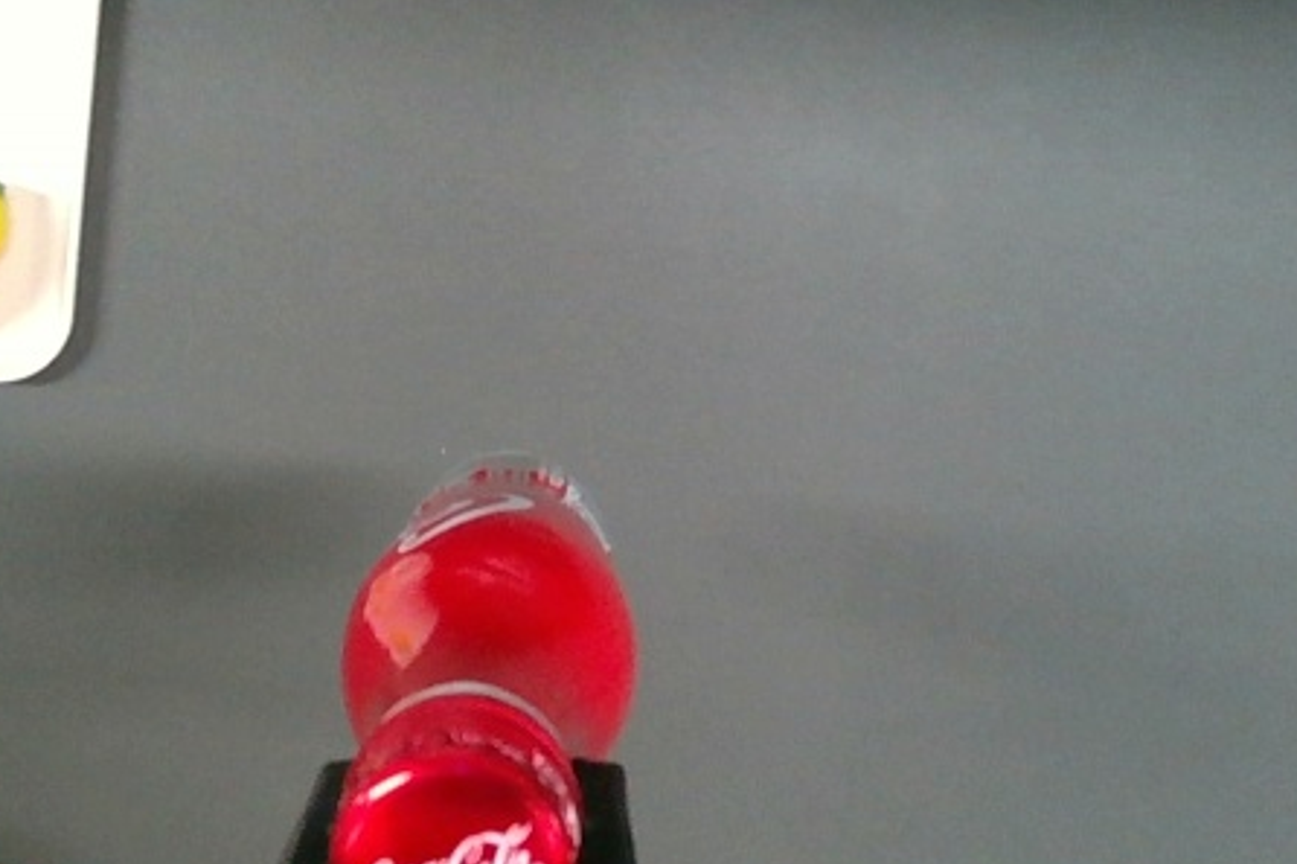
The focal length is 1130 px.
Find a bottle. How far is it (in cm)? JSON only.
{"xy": [492, 644], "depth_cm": 16.7}
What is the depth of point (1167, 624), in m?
0.56
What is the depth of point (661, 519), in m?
0.54
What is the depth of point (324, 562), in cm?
53.9
